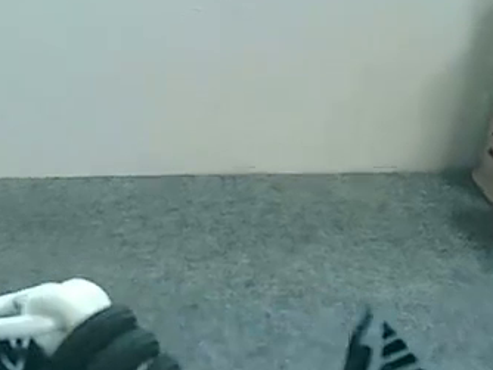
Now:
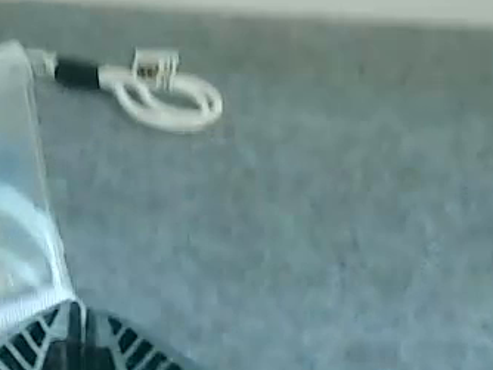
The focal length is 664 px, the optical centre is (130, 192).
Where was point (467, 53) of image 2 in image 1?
[228, 197]
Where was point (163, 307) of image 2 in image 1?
out of view
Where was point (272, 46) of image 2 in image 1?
[66, 204]
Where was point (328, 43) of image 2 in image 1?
[115, 198]
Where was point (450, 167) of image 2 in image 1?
[225, 298]
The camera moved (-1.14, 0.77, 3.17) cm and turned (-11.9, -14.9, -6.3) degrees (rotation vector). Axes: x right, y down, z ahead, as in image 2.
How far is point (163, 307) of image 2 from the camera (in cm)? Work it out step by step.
Match in image 1: out of view, so can't triangulate
Estimated depth ≈ 30.9 cm
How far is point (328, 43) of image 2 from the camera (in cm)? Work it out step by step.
Match in image 1: (115, 198)
Lens distortion: small
Corrected for the turn = (115, 198) rotated by (11.9, 14.9, 6.3) degrees = (300, 64)
Shift in x = 300 - 328 = -28 px
Pixels from centre = 300 - 130 = 170 px
Depth = (focal length × move right - pixels from centre × move ahead) / shift = (664 × (-1.14) - 170 × 3.17) / (-28) = (-756.96 - 538.9) / (-28) = -1295.86 / (-28) = 46.3 cm
